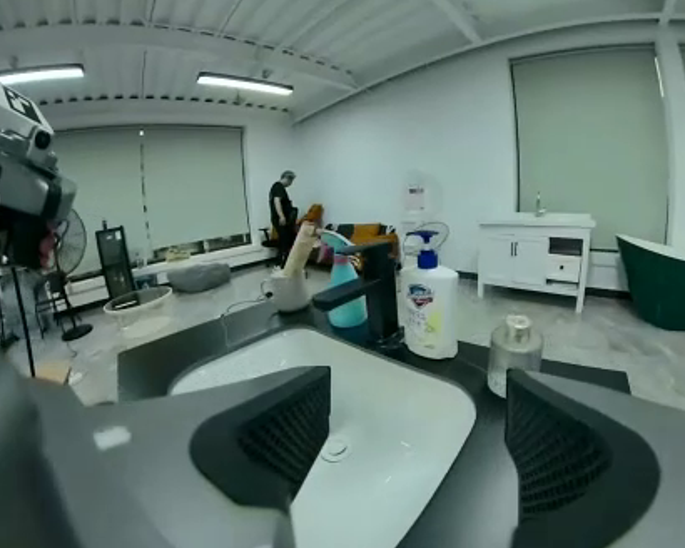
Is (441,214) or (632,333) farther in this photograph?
(441,214)

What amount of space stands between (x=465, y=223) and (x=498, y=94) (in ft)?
5.122

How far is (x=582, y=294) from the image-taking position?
146.7cm

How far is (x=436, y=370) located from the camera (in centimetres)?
35.5

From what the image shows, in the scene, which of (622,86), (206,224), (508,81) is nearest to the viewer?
(622,86)

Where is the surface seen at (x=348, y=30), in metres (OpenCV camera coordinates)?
(-0.117, -2.592, 2.083)

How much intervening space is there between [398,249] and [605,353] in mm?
2797

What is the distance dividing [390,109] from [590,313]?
349.6 cm

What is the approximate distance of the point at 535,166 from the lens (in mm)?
1952

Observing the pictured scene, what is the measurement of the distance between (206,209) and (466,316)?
4549 mm

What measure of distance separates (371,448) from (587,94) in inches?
124.73

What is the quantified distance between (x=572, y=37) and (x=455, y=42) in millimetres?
1303

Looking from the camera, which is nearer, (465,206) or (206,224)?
(465,206)

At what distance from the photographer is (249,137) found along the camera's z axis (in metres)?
4.470

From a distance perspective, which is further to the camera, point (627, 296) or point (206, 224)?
point (206, 224)

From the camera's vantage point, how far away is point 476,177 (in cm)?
244.1

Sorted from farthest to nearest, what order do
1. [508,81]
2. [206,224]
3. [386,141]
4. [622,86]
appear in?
[206,224] > [386,141] > [508,81] > [622,86]

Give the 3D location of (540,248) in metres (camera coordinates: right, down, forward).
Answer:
(1.637, -0.198, 1.674)

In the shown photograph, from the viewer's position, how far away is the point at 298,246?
61.6 centimetres

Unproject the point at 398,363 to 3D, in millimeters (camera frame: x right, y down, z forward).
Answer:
(85, 147, 395)

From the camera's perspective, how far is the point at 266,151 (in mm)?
4716

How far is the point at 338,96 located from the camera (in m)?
3.564

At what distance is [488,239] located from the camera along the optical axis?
2.020 meters
